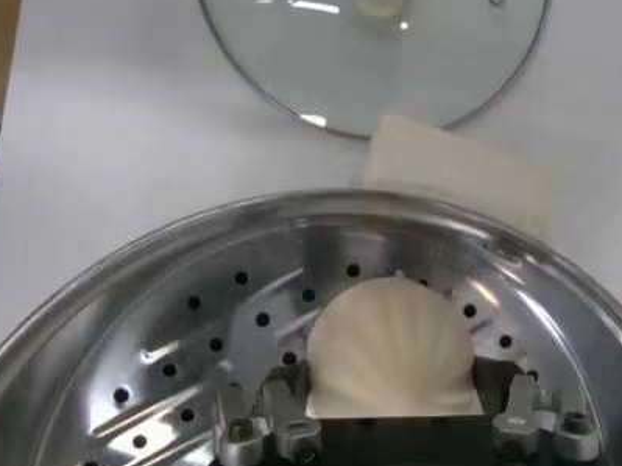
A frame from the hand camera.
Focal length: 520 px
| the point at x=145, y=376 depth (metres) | 0.251 |
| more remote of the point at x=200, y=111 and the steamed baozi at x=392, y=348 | point at x=200, y=111 |
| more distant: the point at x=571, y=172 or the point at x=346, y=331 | point at x=571, y=172 |
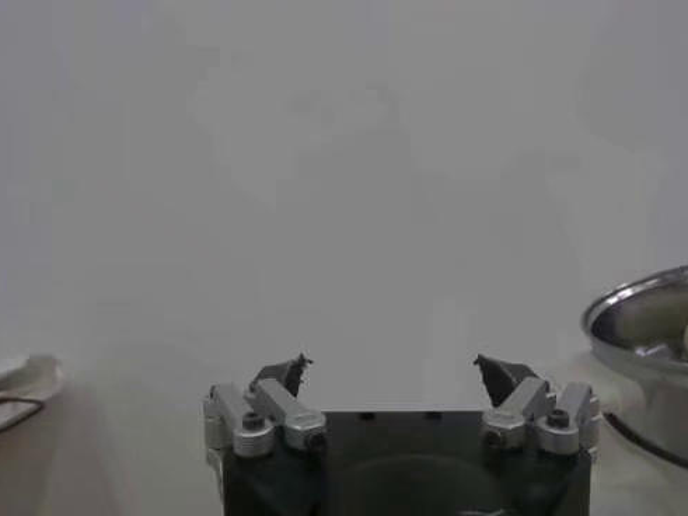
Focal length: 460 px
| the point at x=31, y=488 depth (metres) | 0.696 |
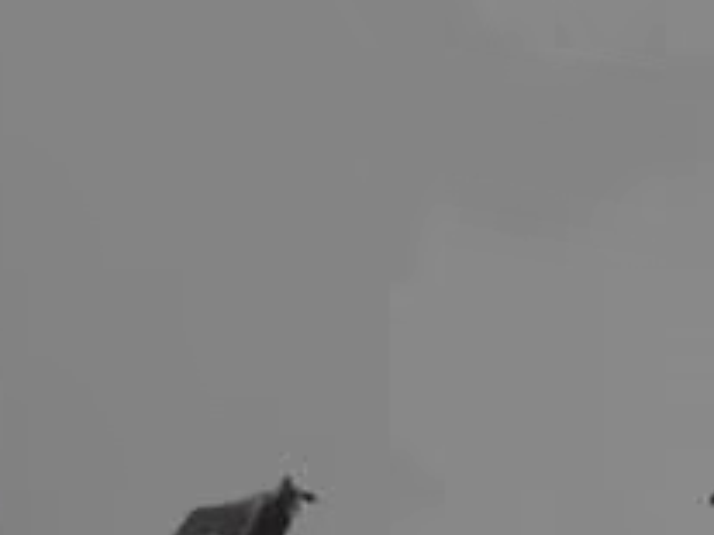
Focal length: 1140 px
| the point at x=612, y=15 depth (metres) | 0.621 |
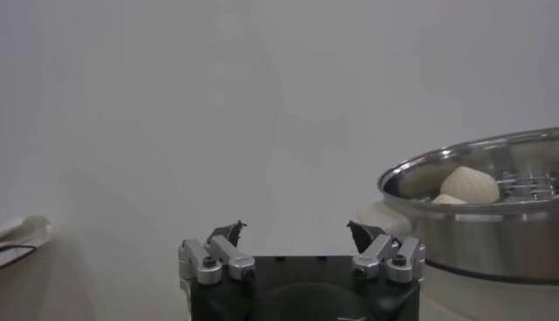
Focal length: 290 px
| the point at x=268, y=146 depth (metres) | 0.636 |
